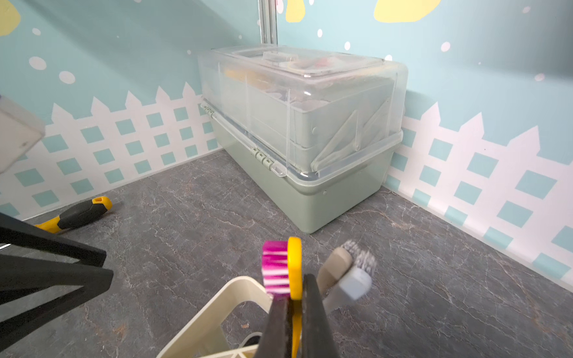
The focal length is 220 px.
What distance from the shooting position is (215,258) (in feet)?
1.011

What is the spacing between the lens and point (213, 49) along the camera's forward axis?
43.6 cm

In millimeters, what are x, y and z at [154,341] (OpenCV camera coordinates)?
(-138, 159, 237)

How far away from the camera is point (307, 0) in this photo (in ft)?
1.563

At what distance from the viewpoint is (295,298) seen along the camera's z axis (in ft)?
0.261

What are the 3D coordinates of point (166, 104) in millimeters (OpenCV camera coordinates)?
(-283, -165, 519)

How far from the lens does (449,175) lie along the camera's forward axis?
1.240 ft

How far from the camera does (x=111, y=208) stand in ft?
1.290

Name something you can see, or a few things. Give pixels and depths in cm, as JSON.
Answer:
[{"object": "yellow toothbrush", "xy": [294, 259], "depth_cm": 7.8}]

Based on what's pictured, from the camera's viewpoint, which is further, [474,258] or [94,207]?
[94,207]

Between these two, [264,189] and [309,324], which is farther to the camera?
[264,189]

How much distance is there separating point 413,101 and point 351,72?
0.202m

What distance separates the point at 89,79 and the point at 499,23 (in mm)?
669

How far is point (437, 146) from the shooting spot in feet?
1.233

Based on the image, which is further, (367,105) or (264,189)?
(264,189)

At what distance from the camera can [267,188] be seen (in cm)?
38.6

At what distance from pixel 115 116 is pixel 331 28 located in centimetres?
49.4

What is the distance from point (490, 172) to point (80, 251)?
1.623ft
